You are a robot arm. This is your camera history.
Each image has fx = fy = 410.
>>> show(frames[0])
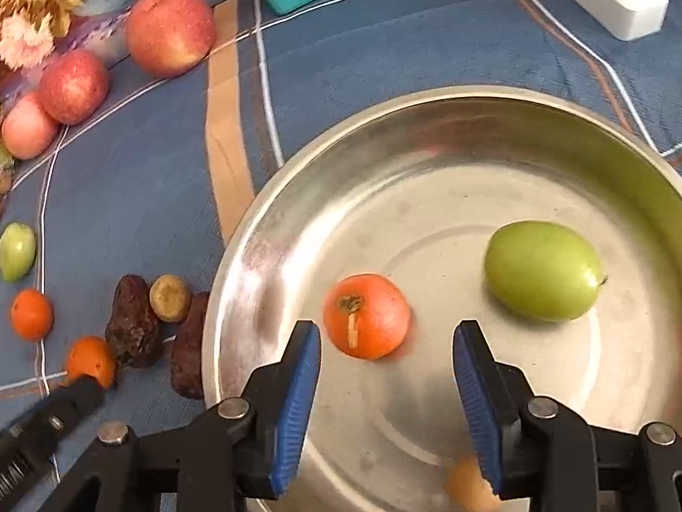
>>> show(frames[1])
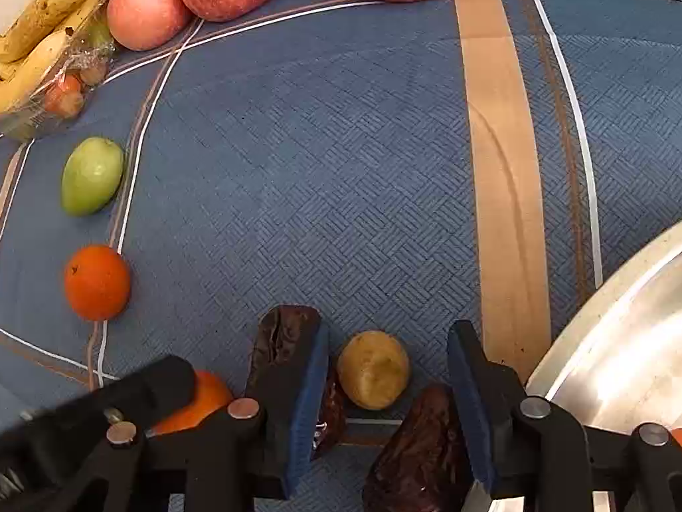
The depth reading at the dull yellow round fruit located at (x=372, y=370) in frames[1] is 12.6 centimetres.
